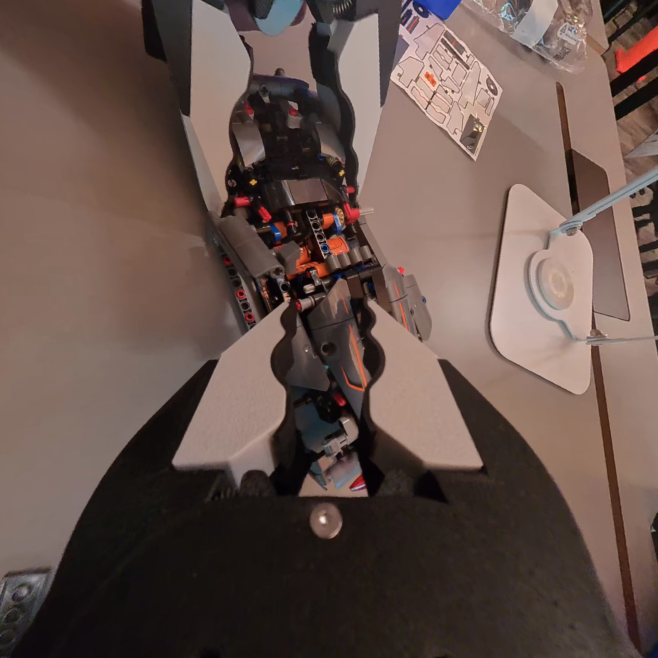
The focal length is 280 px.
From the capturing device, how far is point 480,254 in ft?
0.971

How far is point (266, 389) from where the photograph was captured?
0.081 meters

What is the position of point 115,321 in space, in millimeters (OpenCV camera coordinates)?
(-124, -4, 160)

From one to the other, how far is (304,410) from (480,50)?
504mm

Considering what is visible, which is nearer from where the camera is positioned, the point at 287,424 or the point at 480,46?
the point at 287,424

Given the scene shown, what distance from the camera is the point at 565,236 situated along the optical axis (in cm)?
35.6

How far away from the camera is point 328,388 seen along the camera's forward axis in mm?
155

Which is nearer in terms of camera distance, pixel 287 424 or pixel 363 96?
pixel 287 424

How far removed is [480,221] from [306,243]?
0.747 feet

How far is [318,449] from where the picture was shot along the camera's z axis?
6.52 inches

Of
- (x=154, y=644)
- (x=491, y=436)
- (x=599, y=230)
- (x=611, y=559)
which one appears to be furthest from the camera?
(x=599, y=230)

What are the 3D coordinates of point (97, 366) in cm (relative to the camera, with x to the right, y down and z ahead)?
(-12.8, 2.1, 15.3)

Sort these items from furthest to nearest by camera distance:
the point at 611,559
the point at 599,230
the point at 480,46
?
the point at 599,230 → the point at 480,46 → the point at 611,559

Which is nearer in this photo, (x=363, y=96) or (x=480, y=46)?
(x=363, y=96)

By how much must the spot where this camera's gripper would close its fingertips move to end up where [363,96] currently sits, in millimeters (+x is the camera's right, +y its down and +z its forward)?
(19, -119, 7)

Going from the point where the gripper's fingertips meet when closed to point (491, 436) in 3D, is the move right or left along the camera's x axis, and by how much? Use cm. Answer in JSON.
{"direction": "right", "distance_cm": 4.0}

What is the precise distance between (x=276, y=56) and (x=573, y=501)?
51.0 centimetres

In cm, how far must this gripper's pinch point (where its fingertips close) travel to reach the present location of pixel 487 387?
20.4

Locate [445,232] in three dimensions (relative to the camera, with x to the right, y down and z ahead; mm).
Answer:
(117, -97, 280)

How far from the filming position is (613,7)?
0.634 metres

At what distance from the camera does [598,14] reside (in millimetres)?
541

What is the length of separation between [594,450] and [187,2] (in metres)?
0.490

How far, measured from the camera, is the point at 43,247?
0.500ft

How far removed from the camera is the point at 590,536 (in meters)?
0.287

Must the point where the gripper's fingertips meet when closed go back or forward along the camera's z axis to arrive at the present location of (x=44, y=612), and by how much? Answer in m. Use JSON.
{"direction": "back", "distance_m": 0.110}

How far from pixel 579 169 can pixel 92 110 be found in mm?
587

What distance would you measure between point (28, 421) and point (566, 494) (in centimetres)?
43.8
